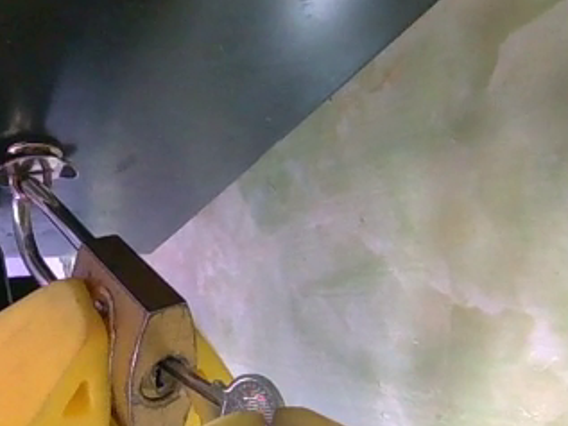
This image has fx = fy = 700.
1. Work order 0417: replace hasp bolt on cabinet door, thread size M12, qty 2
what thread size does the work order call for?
The work order calls for M12.
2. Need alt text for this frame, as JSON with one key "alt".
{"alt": "Yellow gripper fingers holding a key in a padlock that hangs from a dark panel, with a pale marbled surface behind"}
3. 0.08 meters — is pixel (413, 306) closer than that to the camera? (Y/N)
N
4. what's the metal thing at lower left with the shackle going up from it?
a padlock
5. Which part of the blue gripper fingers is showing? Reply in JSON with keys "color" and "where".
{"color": "yellow, not blue", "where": "along the bottom edge, toward the left"}
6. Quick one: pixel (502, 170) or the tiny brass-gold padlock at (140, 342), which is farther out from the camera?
pixel (502, 170)
